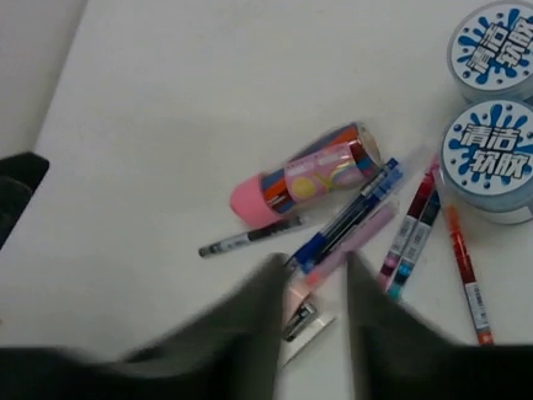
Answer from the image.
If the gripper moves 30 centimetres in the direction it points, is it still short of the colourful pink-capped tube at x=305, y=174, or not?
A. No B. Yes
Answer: A
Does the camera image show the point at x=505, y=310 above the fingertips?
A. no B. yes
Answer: A
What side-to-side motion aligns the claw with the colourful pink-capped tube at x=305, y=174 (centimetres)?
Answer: 1.5 centimetres to the left
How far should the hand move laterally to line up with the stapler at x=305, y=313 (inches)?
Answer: 0.6 inches to the left
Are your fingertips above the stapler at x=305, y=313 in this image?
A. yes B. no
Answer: A
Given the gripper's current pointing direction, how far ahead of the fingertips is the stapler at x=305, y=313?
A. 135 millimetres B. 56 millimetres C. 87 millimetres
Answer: C
